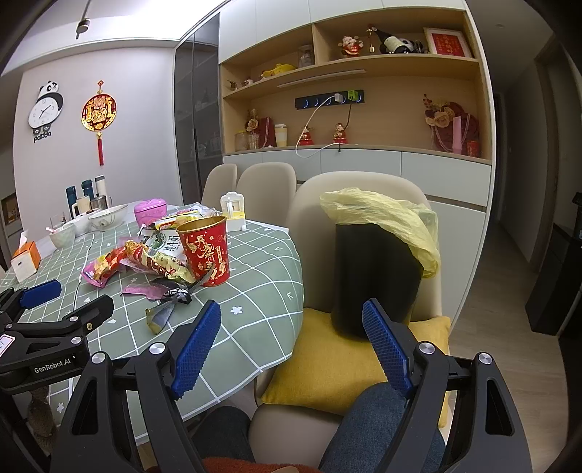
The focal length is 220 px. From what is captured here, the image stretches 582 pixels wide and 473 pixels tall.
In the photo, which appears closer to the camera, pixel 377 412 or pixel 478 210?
pixel 377 412

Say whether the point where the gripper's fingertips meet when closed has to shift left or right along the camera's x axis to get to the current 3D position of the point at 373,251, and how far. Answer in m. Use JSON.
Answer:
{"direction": "right", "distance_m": 0.140}

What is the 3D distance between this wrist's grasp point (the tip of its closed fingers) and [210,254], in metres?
0.181

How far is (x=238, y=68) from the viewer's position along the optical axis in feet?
4.394

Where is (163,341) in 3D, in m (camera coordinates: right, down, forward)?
(-0.136, 0.102, 0.195)

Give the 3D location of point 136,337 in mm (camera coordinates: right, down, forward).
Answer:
(-176, 105, 196)

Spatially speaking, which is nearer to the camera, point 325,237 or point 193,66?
point 325,237

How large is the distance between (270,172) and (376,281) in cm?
87.3

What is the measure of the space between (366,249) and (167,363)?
0.362 metres

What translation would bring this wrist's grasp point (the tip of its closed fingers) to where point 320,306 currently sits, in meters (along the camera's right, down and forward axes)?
(0.074, 0.127, 0.446)

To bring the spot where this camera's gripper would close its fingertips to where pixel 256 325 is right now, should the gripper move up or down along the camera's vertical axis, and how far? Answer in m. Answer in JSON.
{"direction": "down", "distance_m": 0.050}

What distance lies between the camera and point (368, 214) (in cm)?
35.0

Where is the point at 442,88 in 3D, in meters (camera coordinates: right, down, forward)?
(0.790, -0.821, 0.767)

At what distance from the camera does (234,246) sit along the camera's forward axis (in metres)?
0.423

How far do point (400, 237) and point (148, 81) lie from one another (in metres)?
2.554

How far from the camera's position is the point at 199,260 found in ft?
0.894

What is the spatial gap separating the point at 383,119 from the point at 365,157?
1.213ft

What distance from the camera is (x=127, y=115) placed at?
56.91 inches

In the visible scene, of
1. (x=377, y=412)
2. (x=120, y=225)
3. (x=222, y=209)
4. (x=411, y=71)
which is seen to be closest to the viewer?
(x=377, y=412)

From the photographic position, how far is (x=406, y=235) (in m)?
0.324

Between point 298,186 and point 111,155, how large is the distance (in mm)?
1793

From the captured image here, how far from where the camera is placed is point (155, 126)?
1.720m

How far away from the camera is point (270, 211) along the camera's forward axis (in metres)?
1.102

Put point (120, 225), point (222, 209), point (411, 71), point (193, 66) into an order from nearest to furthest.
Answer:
point (222, 209) < point (120, 225) < point (411, 71) < point (193, 66)

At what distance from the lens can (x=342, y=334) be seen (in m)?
0.454

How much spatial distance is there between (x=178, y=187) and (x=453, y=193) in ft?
7.765

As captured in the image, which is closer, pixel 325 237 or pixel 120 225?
pixel 325 237
